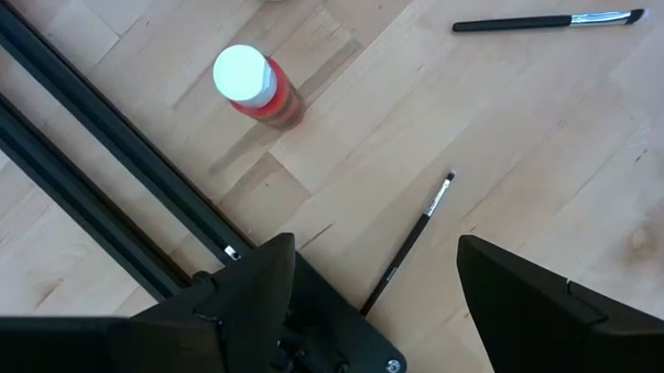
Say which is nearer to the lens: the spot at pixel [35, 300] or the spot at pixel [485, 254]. The spot at pixel [485, 254].
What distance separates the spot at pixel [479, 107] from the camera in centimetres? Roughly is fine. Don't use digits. Twenty-six centimetres.
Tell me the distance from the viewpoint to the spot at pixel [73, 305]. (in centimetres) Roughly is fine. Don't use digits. Twenty-nine centimetres.
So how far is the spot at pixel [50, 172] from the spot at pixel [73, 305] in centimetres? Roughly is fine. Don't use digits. Eleven centimetres.
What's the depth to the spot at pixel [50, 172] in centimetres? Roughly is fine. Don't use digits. Twenty-six centimetres.
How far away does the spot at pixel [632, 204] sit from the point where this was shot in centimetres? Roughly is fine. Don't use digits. Twenty-six centimetres.
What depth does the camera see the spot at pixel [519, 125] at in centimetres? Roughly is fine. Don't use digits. Twenty-six centimetres.
